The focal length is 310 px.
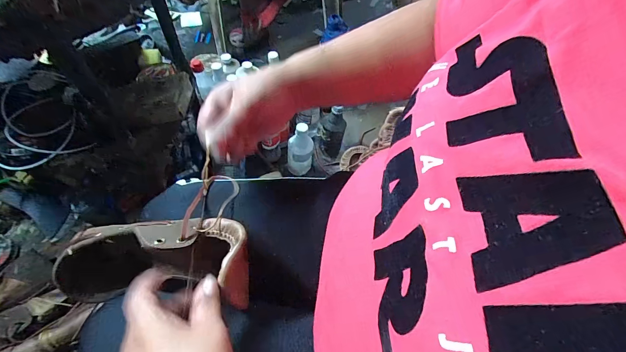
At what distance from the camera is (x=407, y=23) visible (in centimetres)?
32.8

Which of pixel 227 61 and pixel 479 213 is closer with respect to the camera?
pixel 479 213

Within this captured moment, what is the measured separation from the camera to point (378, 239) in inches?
7.94

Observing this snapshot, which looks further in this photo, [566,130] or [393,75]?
[393,75]

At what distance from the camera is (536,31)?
16.7 centimetres

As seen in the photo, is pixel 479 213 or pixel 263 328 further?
pixel 263 328

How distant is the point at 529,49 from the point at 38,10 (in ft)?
1.66

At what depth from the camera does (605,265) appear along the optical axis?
0.11 m

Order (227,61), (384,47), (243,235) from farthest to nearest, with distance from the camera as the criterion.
1. (227,61)
2. (384,47)
3. (243,235)

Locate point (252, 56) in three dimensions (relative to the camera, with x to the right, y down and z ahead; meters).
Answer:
(-0.234, -0.464, 1.201)

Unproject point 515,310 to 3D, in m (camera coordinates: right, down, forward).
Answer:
(0.075, 0.050, 0.116)

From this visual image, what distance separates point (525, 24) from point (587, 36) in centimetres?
3.8

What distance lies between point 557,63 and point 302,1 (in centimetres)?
146.9

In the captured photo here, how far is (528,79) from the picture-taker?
0.527ft

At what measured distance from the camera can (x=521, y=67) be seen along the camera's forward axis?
0.17 meters

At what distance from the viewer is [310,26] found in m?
1.30

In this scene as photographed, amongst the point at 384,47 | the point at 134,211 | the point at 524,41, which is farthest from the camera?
the point at 134,211

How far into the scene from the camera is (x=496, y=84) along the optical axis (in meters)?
0.17

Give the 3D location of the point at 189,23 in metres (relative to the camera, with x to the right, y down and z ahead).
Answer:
(-0.490, -0.609, 1.237)

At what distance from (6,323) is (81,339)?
0.13m

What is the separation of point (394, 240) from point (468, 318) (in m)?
0.07

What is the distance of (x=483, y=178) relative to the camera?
0.490 ft

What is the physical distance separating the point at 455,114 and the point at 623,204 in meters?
0.09
